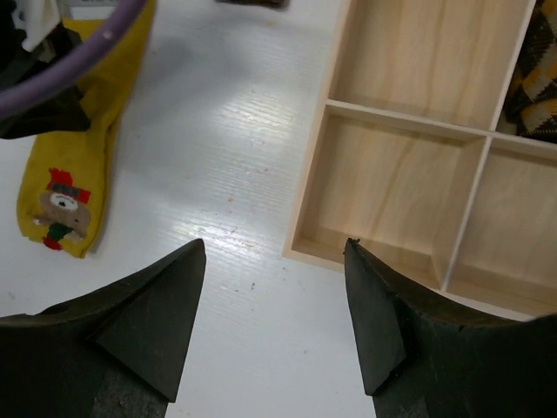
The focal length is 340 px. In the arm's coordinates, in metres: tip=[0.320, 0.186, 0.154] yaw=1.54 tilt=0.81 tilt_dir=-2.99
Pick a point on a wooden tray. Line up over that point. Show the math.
Wooden tray: at (411, 173)
Going straight down, the gripper lands at: (313, 216)
Offset right in the image: about 0.077 m
Offset up in the image: about 0.035 m
Image right, in the arm's axes = (cos(yaw), sin(yaw)) = (cos(1.54), sin(1.54)) = (0.031, 1.000)
Image up, in the arm's axes = (-sin(yaw), cos(yaw)) = (-1.000, 0.031)
Move = offset right * image right + offset up * image up = 0.077 * (0.031, 1.000) + 0.035 * (-1.000, 0.031) = (-0.033, 0.078) m
New position = tip + move = (0.320, 0.186) + (-0.033, 0.078) = (0.287, 0.264) m
Length of the move = sqrt((-0.033)^2 + 0.078^2) = 0.085 m
Lined up already (within 0.02 m)? 0.085 >= 0.02, so no
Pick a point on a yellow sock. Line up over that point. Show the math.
Yellow sock: at (64, 187)
Going straight down, the gripper lands at: (313, 216)
Offset right in the image: about -0.230 m
Offset up in the image: about 0.024 m
Image right, in the arm's axes = (cos(yaw), sin(yaw)) = (cos(1.54), sin(1.54)) = (0.031, 1.000)
Image up, in the arm's axes = (-sin(yaw), cos(yaw)) = (-1.000, 0.031)
Move = offset right * image right + offset up * image up = -0.230 * (0.031, 1.000) + 0.024 * (-1.000, 0.031) = (-0.031, -0.229) m
New position = tip + move = (0.320, 0.186) + (-0.031, -0.229) = (0.289, -0.043) m
Length of the move = sqrt((-0.031)^2 + (-0.229)^2) = 0.231 m
Lined up already (within 0.02 m)? 0.231 >= 0.02, so no
